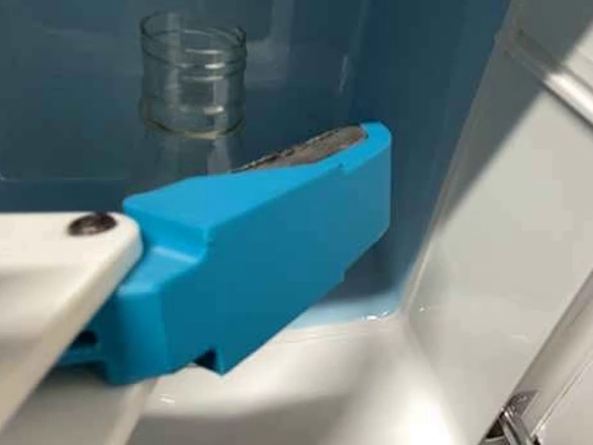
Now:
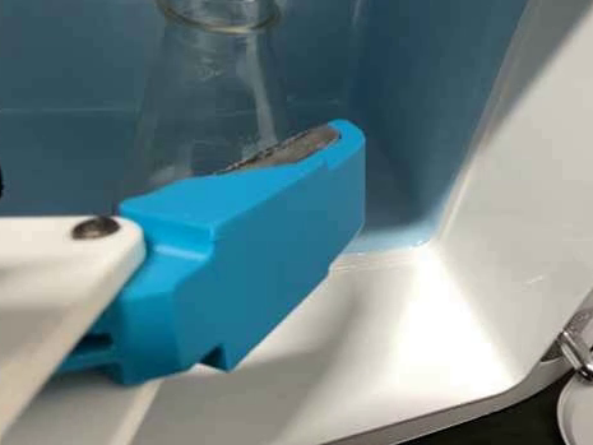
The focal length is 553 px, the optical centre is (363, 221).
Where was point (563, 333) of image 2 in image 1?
[503, 413]
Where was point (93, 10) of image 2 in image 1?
[100, 96]
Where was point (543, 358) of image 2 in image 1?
[488, 436]
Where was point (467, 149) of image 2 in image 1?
[426, 232]
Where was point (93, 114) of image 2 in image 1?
[97, 183]
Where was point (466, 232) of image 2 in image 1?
[426, 308]
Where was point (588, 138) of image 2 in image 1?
[517, 237]
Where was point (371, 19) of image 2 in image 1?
[354, 103]
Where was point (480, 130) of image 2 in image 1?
[436, 217]
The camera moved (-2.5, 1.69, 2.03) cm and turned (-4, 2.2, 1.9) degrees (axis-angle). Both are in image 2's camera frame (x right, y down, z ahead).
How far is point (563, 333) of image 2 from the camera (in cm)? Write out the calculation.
In image 1: (503, 413)
Lens distortion: small
With the camera's turn undone = (503, 413) rotated by (4, -2.2, -1.9) degrees = (483, 365)
Parallax in x = 483 - 563 = -80 px
Pixels from centre = 483 - 363 = 120 px
Depth = (focal length * move right - pixels from centre * move ahead) / parallax = (553 * (-2.5) - 120 * 2.03) / (-80) = (-1382.5 - 243.6) / (-80) = -1626.1 / (-80) = 20.3 cm
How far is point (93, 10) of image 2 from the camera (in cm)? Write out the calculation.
In image 1: (100, 96)
Lens distortion: small
With the camera's turn undone = (100, 96) rotated by (4, -2.2, -1.9) degrees = (64, 61)
Parallax in y = 61 - 10 = 51 px
Pixels from centre = 61 - 221 = -160 px
Depth = (focal length * move down - pixels from centre * move ahead) / parallax = (553 * 1.69 - (-160) * 2.03) / 51 = (934.57 - (-324.8)) / 51 = 1259.37 / 51 = 24.7 cm
